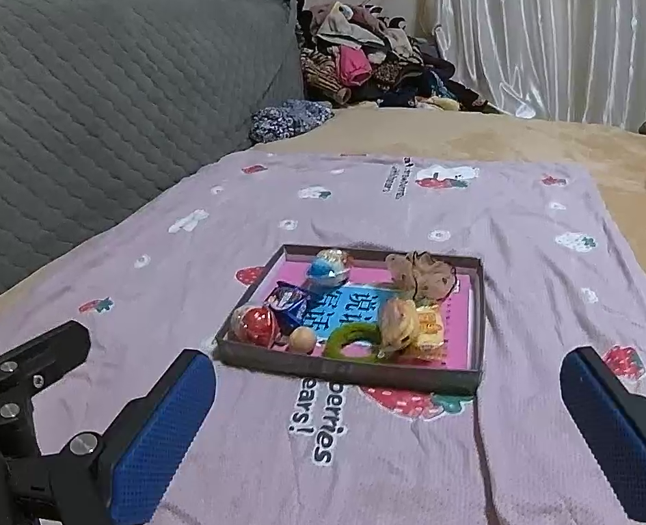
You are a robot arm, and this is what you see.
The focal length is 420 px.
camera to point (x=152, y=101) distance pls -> 39.5 in
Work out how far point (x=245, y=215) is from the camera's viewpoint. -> 32.0 in
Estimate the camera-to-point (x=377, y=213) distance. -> 30.3 in
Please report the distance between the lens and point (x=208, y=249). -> 28.3 in
